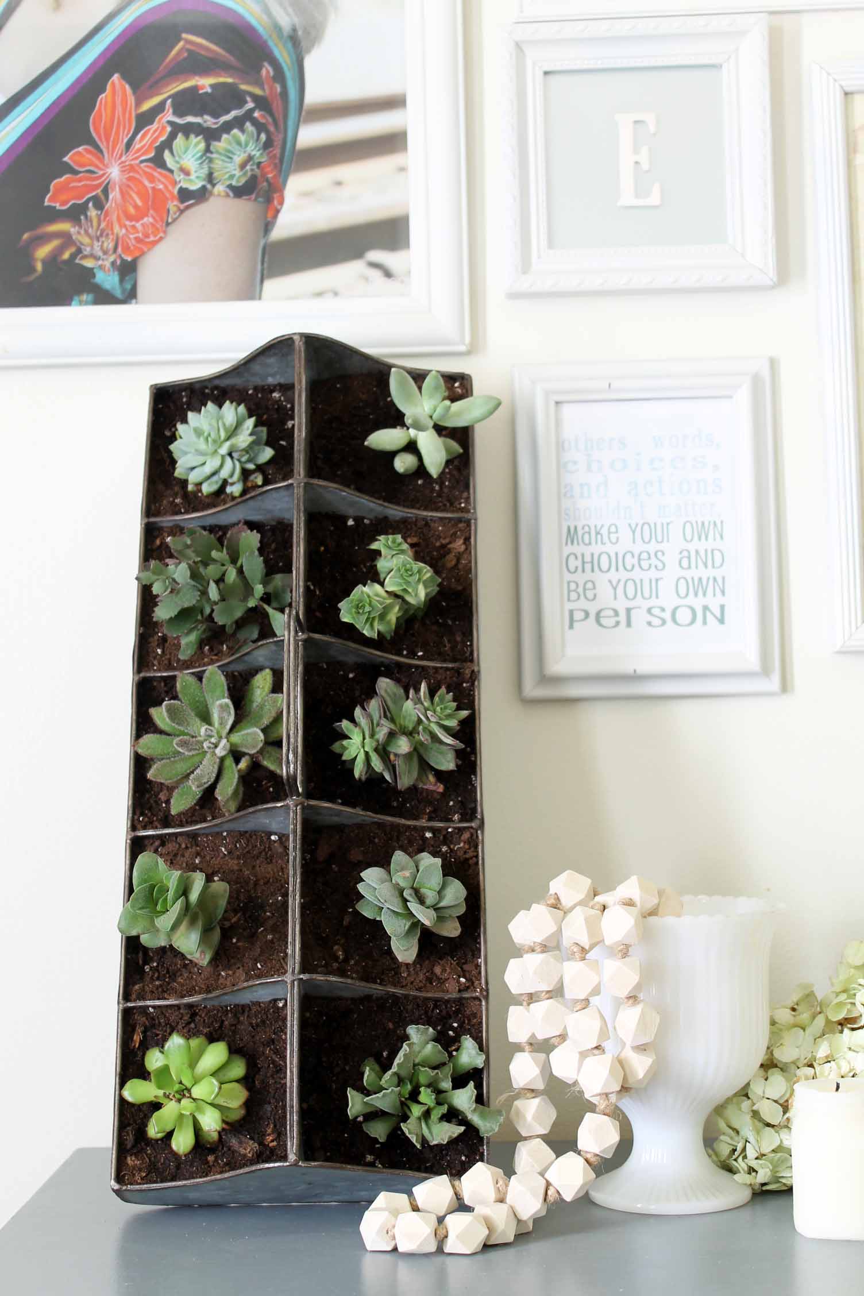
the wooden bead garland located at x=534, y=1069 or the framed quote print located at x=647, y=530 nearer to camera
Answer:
the wooden bead garland
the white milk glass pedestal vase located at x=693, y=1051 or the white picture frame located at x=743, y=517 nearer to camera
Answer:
the white milk glass pedestal vase
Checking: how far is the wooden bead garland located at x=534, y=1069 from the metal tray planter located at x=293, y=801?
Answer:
20.8 cm
